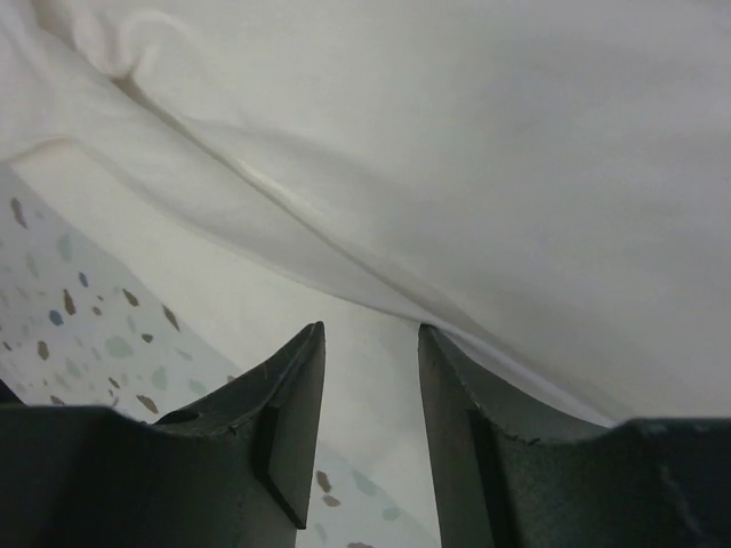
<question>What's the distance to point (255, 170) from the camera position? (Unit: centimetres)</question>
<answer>Approximately 17.9 centimetres.</answer>
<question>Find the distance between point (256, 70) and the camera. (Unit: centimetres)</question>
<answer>Approximately 16.5 centimetres.</answer>
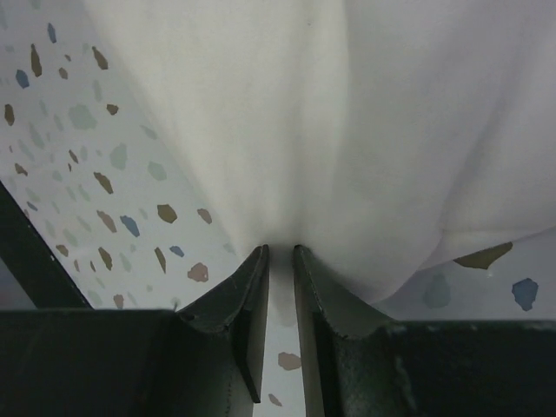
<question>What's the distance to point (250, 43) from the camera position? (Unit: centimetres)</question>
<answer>Approximately 12.2 centimetres.</answer>
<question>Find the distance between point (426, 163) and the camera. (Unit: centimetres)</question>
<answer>Approximately 10.6 centimetres.</answer>
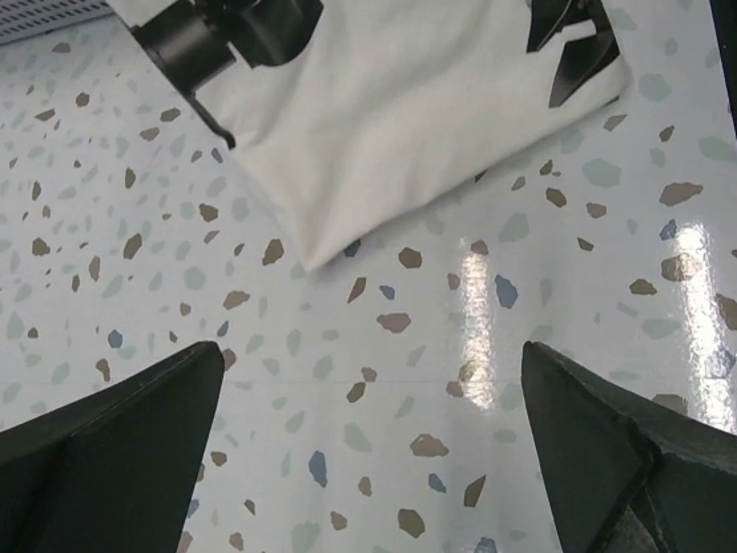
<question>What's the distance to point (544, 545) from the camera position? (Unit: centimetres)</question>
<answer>Approximately 24.4 centimetres.</answer>
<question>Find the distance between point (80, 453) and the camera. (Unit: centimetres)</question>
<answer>Approximately 8.4 centimetres.</answer>
